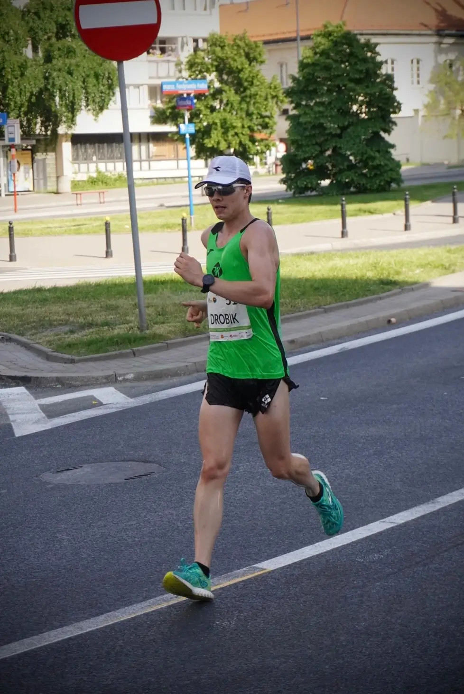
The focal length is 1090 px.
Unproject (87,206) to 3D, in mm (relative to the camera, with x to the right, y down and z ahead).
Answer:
(-6459, -6279, 48938)

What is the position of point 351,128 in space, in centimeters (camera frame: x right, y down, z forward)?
(473, -861, 4319)

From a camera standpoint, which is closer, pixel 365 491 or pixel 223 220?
pixel 223 220

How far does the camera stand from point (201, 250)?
961 inches

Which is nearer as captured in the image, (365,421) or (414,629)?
(414,629)

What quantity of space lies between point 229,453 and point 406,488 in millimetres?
2002

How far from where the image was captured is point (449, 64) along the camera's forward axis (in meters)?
77.4

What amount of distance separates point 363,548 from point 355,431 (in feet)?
8.95

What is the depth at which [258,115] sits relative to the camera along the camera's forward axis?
52.5m

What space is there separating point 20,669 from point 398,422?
4.81 meters

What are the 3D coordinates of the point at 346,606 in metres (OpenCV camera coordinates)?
(0.51, 1.16, 4.91)

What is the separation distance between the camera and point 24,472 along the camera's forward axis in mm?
7574

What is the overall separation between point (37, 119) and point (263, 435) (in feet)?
204

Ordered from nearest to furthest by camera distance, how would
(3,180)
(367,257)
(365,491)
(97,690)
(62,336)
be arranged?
(97,690) < (365,491) < (62,336) < (367,257) < (3,180)

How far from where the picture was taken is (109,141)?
2884 inches

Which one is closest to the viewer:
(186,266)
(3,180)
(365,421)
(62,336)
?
(186,266)

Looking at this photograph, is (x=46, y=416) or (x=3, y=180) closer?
(x=46, y=416)

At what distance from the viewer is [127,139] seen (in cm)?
1228

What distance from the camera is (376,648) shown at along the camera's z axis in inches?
174

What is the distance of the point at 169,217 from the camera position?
1375 inches

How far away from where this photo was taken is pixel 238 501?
6.65 m

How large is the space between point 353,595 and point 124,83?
349 inches

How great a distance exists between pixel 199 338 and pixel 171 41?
6969cm
